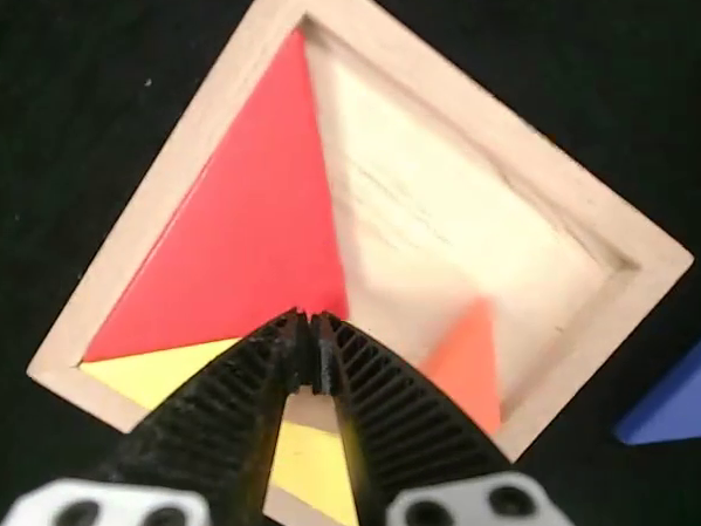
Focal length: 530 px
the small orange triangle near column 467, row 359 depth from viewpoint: 5.4 inches.
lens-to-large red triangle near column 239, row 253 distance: 5.1 inches.
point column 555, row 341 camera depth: 5.5 inches.
